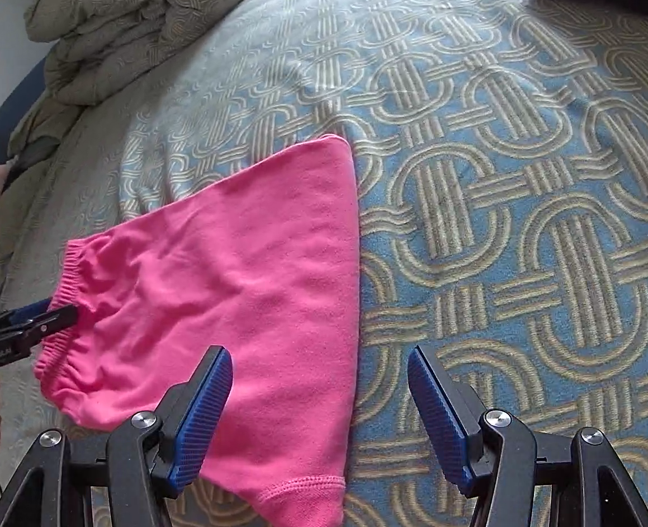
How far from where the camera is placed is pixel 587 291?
121 mm

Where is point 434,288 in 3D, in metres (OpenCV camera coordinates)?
(0.052, 0.012, 0.157)

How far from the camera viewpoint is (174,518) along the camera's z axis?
0.156 m

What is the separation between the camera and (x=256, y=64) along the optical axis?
1.229 feet

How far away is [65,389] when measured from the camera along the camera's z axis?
211 mm

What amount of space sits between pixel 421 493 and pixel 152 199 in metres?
0.359

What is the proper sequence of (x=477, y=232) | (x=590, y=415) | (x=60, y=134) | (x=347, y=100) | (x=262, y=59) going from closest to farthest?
(x=590, y=415) → (x=477, y=232) → (x=347, y=100) → (x=262, y=59) → (x=60, y=134)

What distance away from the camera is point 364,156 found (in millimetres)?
214

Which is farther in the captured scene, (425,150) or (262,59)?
(262,59)

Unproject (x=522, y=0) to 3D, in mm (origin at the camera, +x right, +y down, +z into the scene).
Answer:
(193, -254, 219)

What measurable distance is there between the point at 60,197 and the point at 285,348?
683mm

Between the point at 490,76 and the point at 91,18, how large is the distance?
2.916ft

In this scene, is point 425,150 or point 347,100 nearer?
point 425,150

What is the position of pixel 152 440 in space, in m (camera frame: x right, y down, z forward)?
(-0.041, 0.043, 0.068)

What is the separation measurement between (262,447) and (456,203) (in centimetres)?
14.9

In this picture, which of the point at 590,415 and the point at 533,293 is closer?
the point at 590,415

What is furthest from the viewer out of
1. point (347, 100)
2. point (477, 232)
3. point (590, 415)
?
point (347, 100)

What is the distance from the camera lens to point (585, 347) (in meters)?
0.112

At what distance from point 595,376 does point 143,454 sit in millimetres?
159

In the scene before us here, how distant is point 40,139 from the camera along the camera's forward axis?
2.477 feet

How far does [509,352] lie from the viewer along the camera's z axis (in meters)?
0.129

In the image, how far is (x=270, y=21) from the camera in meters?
0.437

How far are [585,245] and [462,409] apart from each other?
10.9 centimetres
